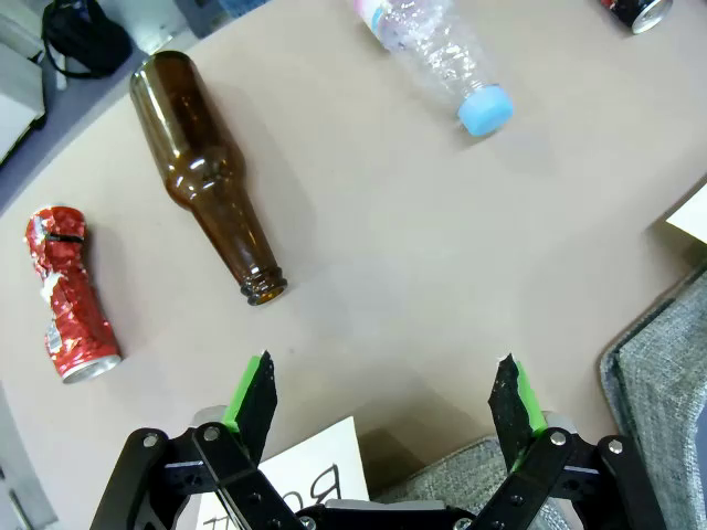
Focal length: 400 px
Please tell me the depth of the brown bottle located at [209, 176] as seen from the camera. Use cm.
22.1 cm

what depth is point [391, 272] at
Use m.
0.241 m

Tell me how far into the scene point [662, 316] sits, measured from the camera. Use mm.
189 mm

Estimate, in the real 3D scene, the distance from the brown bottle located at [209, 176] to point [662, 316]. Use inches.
11.2 in

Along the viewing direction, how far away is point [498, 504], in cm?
7.0 cm

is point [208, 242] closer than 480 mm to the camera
yes

